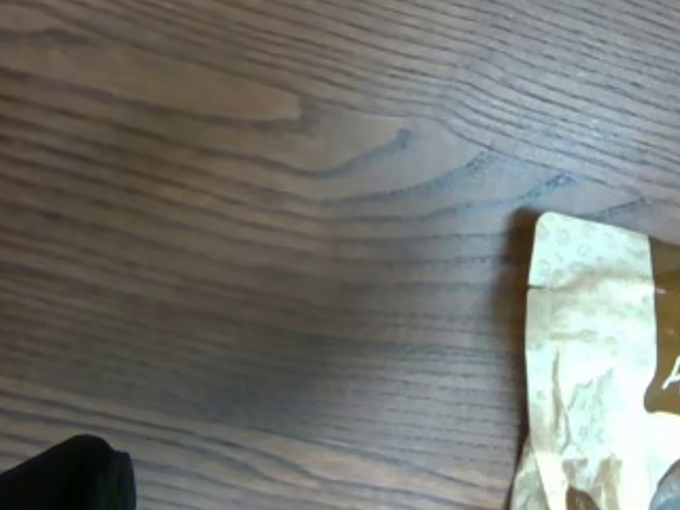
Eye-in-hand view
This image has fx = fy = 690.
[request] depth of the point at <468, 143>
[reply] About 24.8 cm.
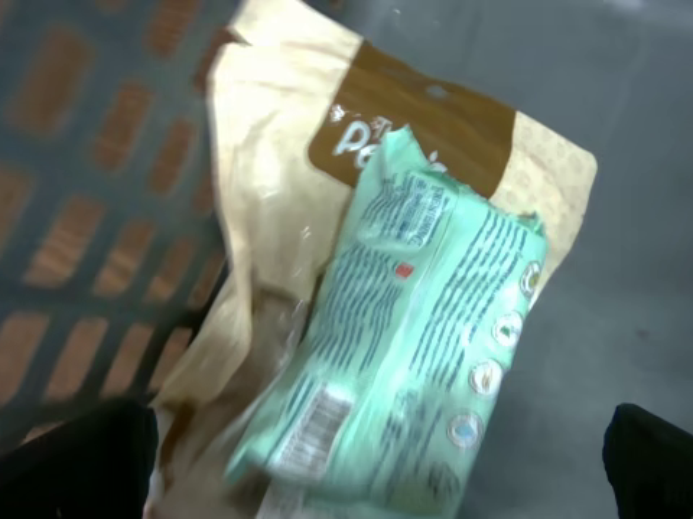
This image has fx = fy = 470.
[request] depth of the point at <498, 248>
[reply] About 15.5 cm.
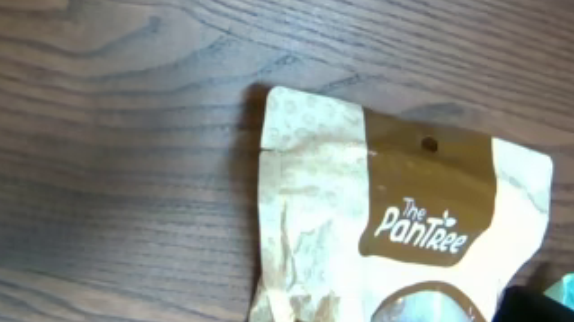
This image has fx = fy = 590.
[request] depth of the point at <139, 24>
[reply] About 23.8 cm.
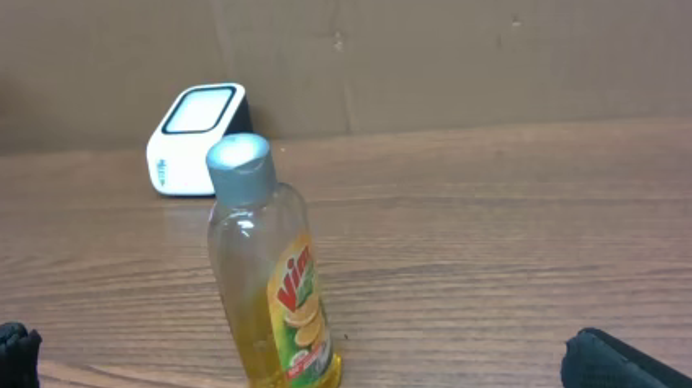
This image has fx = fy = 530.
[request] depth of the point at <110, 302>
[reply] About 42.5 cm.
